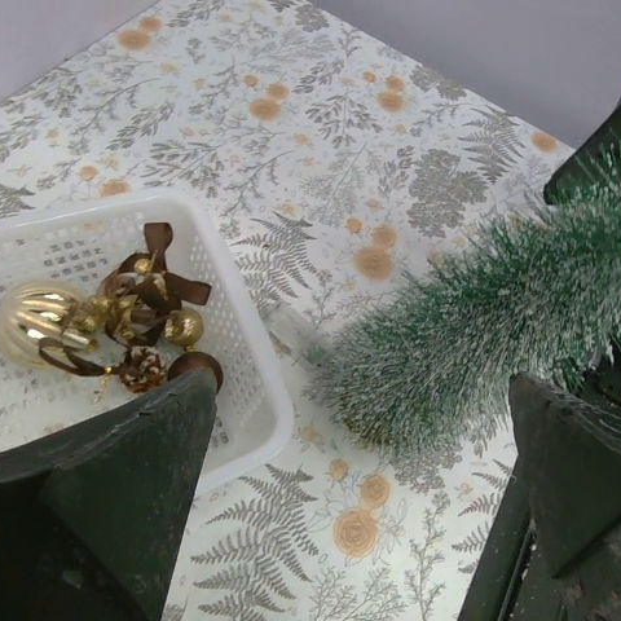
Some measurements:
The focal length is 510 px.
Input: Were the gold bauble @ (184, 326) moved across to the gripper's other side, would it appear right of the gripper in the image?
Output: yes
Input: If the robot kept only the left half of the image, would the gold bauble still be visible?
Output: yes
Input: If this photo were printed on thin paper and viewed from the front, which side would the pinecone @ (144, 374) be on, right or left?
Output: left
Input: Sorting detections by x descending, would the pinecone come after or before an object sitting exactly at the image centre?
Output: after
